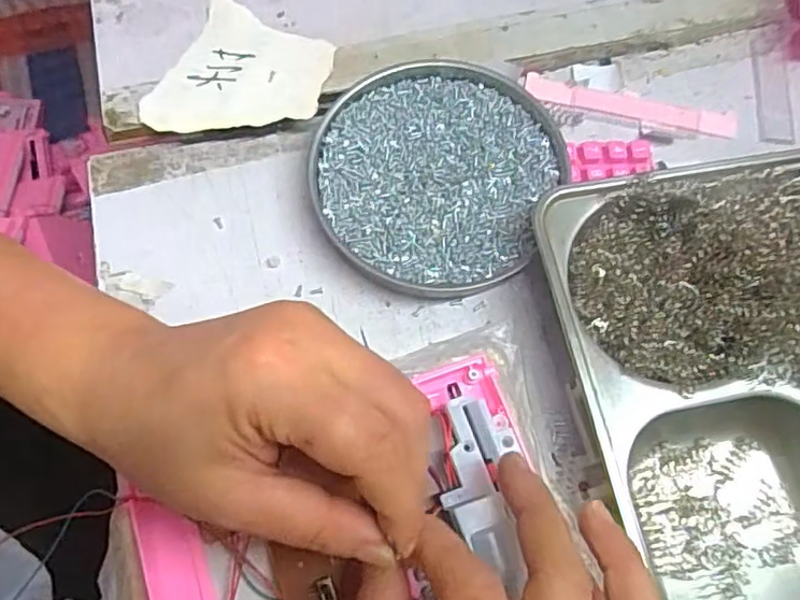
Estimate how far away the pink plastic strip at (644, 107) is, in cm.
38.9
